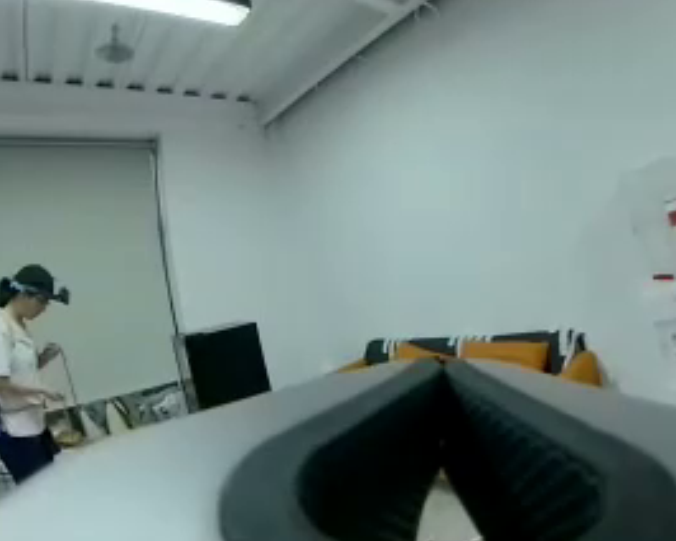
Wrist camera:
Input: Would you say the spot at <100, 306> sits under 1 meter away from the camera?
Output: No.
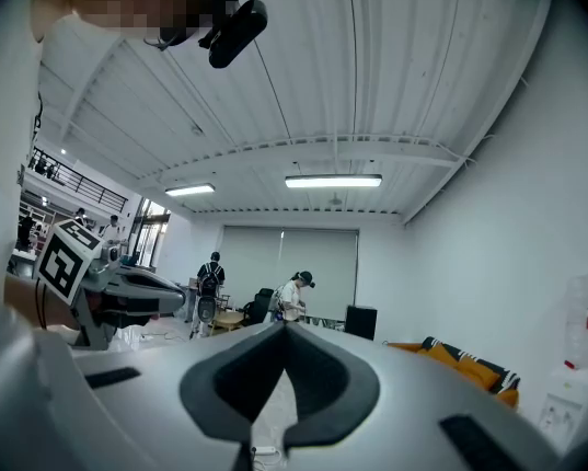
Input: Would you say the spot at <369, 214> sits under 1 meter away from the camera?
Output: No.
